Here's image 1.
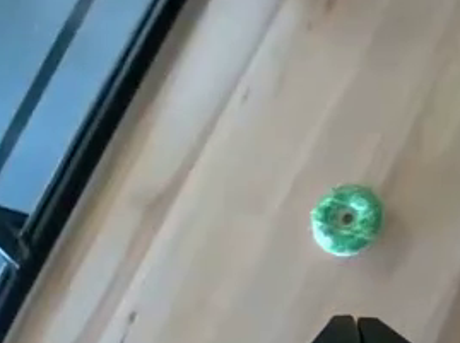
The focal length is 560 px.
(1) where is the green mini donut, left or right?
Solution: right
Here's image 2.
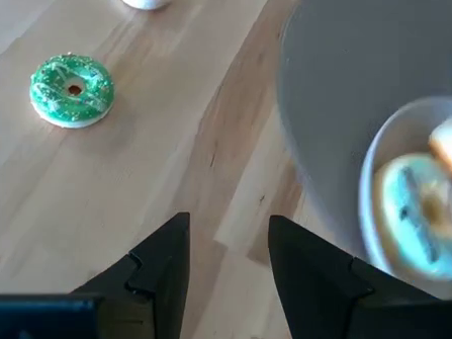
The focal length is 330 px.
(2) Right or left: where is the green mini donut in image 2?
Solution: left
